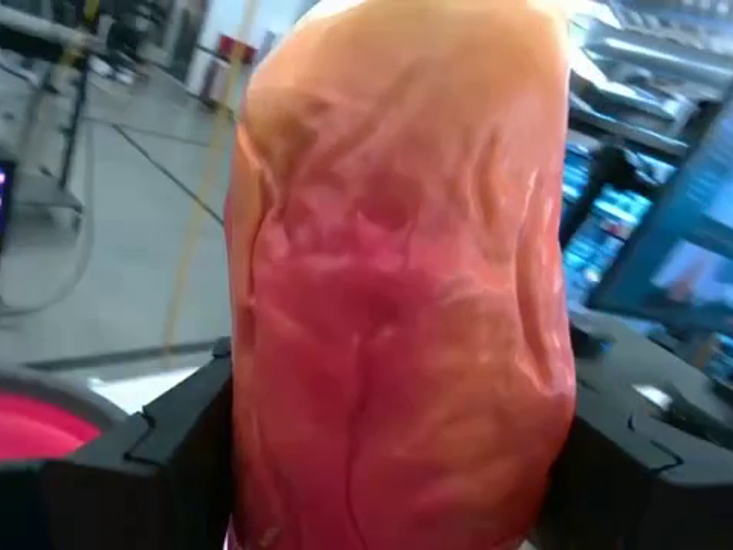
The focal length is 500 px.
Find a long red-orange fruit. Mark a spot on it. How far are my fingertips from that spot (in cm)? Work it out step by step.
Where the fingertips would meet: at (369, 366), depth ≈ 11.0 cm
Long red-orange fruit: at (405, 361), depth ≈ 6.6 cm
Ahead = object depth - fingertip depth = 6.6 - 11.0 = -4.4 cm
Right of the fingertips ≈ 0.1 cm
Down from the fingertips ≈ -0.8 cm
Straight-line distance = √(ahead² + right² + down²) = √((-4.4)² + 0.1² + (-0.8)²) = 4.5 cm
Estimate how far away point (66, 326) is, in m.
2.060
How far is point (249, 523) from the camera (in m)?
0.077
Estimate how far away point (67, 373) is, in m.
1.848
